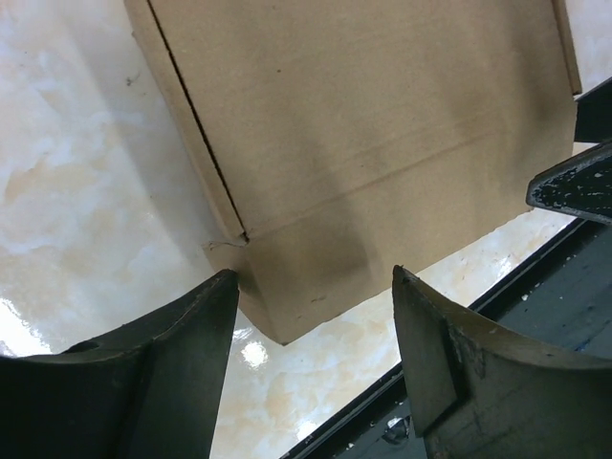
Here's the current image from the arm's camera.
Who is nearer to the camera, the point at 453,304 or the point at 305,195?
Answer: The point at 453,304
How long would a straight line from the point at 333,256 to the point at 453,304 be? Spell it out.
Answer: Two inches
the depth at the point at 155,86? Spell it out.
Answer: Seven inches
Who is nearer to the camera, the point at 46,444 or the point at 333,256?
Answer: The point at 46,444
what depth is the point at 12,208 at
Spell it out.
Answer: Six inches
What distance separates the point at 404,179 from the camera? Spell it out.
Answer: Six inches
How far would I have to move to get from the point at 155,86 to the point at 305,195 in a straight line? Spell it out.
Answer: Three inches
